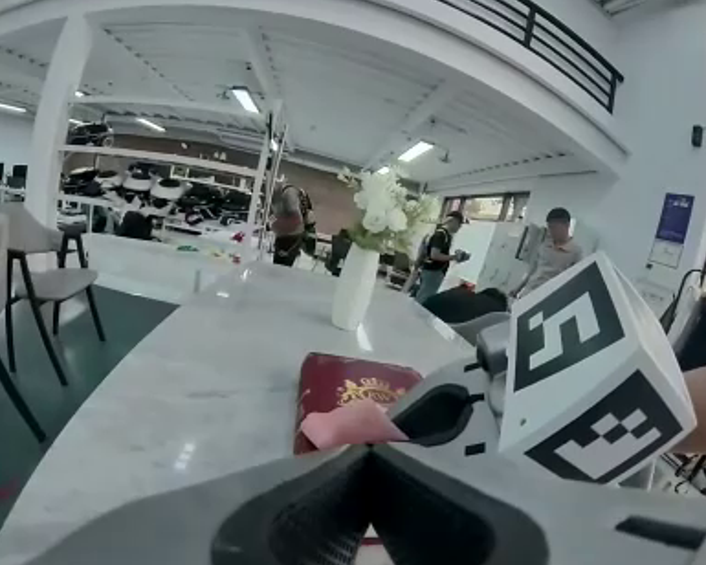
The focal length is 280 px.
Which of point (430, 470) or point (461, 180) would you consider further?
point (461, 180)

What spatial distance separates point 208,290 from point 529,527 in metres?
0.664

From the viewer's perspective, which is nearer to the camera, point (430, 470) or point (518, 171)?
point (430, 470)

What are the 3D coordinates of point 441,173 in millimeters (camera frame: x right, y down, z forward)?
(1634, -2076, 4948)

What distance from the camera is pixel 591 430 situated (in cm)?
7.1

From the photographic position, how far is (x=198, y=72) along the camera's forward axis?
3.090 m

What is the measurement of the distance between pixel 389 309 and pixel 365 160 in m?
5.063

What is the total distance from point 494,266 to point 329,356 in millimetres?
3716

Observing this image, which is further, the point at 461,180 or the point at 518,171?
the point at 461,180

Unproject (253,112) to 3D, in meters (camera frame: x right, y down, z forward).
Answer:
(-0.771, -1.334, 1.959)

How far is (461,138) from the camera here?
3.662 m

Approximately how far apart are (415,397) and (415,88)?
3.535m

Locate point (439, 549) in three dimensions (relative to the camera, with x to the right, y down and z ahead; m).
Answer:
(0.025, 0.077, 0.058)

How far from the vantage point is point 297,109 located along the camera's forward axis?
4.134m

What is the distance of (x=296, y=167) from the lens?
16.229ft

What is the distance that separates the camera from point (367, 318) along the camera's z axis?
2.276 feet

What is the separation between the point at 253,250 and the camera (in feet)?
8.346

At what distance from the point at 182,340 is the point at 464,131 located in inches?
162.92

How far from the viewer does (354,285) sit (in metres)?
0.556

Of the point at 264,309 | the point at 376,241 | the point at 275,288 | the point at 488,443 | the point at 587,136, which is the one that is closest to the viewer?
the point at 488,443

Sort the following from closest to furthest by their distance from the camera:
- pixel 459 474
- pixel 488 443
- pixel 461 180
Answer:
pixel 459 474 < pixel 488 443 < pixel 461 180

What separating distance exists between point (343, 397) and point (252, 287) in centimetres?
51.0

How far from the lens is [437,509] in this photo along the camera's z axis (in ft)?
0.200
